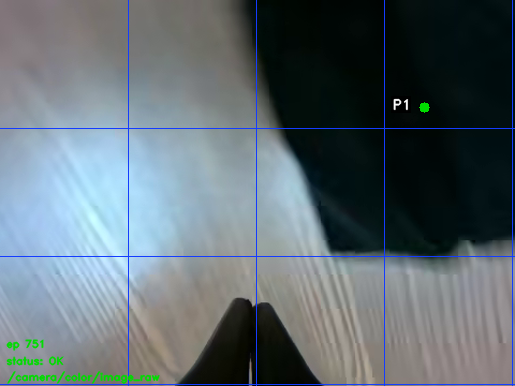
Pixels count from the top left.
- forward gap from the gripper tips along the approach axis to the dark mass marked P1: 14.5 centimetres.
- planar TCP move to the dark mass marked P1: 10.5 centimetres right, 2.6 centimetres up.
